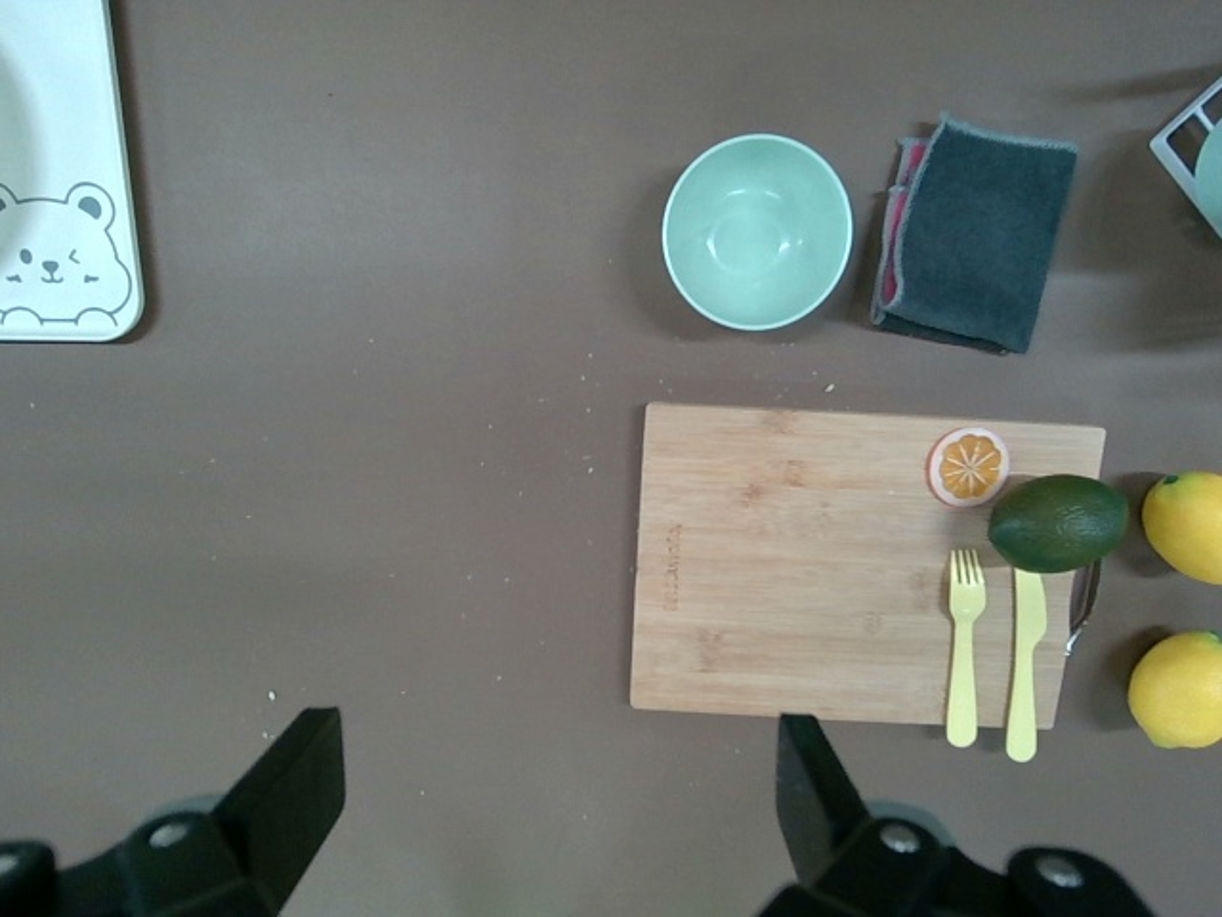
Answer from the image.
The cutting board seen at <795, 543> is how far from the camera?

54.2 centimeters

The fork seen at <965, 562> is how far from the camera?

53.5 centimeters

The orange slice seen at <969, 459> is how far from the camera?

52.1 centimeters

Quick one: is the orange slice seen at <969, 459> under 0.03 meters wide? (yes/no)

no

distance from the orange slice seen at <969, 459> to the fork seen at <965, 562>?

7.6 centimeters

